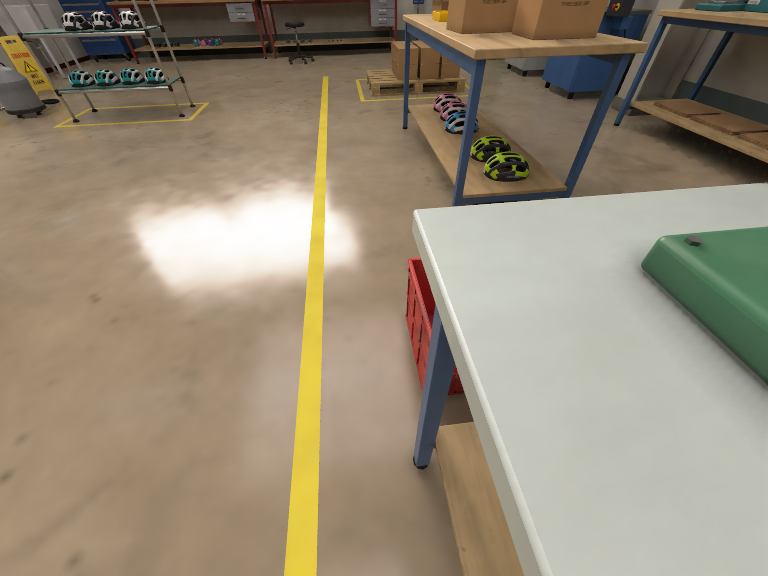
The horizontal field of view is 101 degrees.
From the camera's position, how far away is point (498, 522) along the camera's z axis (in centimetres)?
69.3

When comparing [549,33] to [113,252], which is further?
[113,252]

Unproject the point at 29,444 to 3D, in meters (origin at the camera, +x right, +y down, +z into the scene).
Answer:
(-1.144, 0.505, 1.019)

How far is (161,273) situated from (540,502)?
1.896 m

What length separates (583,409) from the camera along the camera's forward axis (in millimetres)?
210

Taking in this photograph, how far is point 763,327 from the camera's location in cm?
21.5

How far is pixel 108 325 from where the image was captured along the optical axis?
1.370m

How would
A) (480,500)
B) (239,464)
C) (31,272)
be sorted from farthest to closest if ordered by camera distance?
(31,272) → (239,464) → (480,500)

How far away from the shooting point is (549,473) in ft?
0.602

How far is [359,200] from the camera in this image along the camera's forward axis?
2.114 meters

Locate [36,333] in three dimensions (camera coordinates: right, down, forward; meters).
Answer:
(-1.479, 0.194, 1.344)

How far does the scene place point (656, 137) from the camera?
2.847m

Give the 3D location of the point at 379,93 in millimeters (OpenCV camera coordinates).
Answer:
(-56, -2442, 3964)

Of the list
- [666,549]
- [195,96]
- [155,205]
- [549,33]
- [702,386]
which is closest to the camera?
[666,549]

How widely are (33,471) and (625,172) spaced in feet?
11.448

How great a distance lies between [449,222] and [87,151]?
3819 millimetres

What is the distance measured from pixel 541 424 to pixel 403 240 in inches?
63.76

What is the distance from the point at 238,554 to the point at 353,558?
29.8 cm

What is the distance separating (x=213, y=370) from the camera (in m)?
1.204

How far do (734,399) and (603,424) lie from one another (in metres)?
0.097

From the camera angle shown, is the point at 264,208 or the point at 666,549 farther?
the point at 264,208

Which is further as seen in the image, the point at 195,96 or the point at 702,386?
the point at 195,96

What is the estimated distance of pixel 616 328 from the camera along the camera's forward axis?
0.258m
